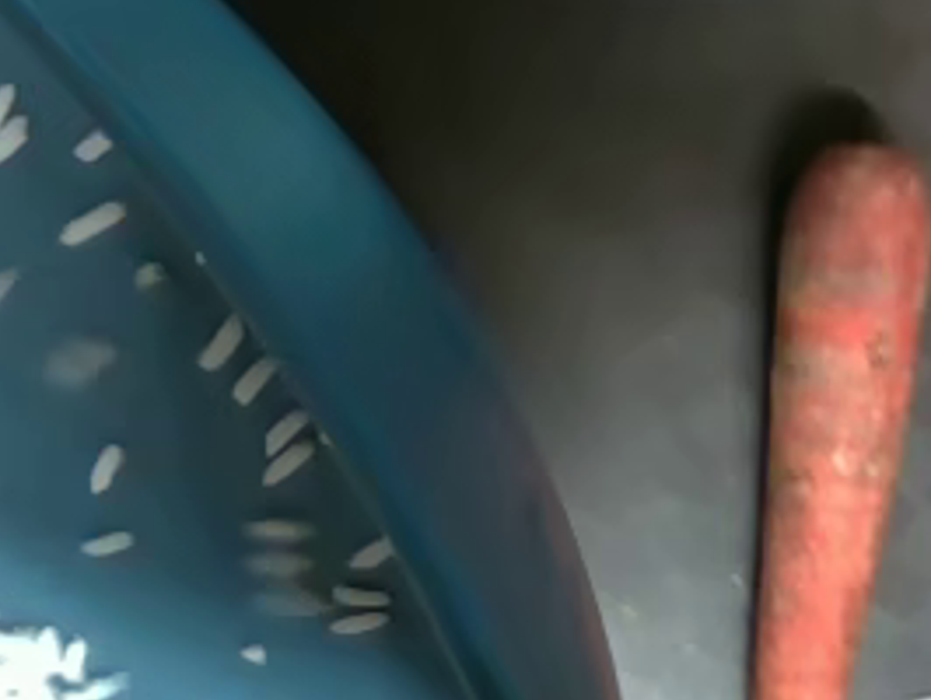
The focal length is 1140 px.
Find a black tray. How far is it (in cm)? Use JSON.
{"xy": [582, 113], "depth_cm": 21.5}
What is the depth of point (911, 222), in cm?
19.9
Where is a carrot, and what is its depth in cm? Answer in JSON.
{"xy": [862, 222], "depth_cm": 19.7}
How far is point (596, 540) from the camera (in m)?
0.227
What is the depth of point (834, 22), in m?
0.215
